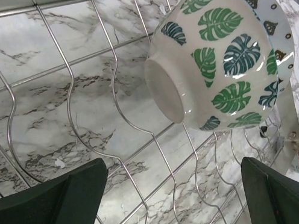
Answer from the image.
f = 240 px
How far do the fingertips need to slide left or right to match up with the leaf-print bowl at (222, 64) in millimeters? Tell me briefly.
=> For the leaf-print bowl at (222, 64): 30 millimetres to the right.
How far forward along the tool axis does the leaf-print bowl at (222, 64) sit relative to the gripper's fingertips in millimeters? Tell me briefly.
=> Something like 39 millimetres.
